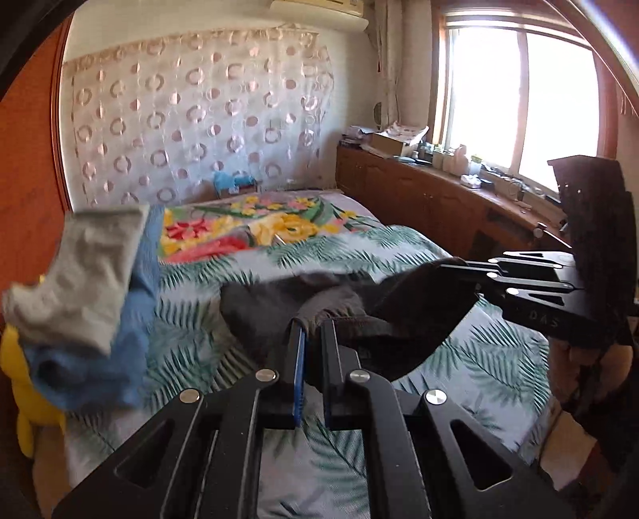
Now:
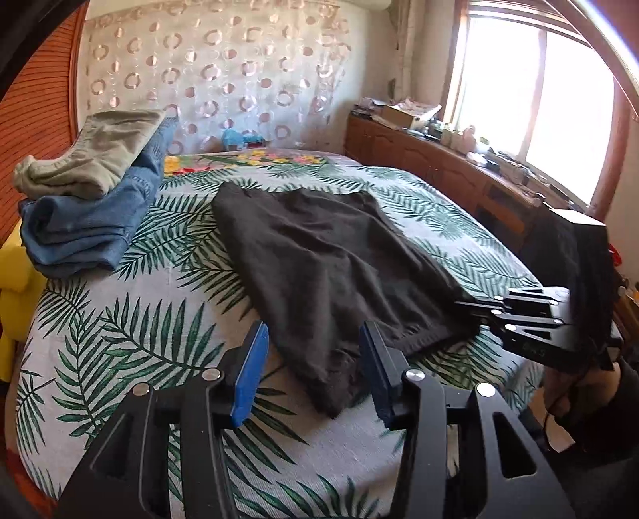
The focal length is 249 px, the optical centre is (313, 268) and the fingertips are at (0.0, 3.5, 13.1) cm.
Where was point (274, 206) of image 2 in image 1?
[280, 301]
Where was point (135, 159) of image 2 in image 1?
[127, 290]
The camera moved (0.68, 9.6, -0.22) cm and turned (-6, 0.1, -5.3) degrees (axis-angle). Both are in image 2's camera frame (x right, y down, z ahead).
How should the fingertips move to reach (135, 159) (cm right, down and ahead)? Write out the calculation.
In image 1: (127, 290)
Lens distortion: too large to triangulate
Depth by eye ≈ 18.4 cm
Right of the camera ≈ -18.1 cm
Down from the camera ≈ -11.1 cm
Offset = (right, down, depth) - fingertips = (-18.1, -11.1, 18.4) - (0.0, 3.5, 13.1) = (-18.1, -14.6, 5.3) cm
Is that point where the fingertips would close? no
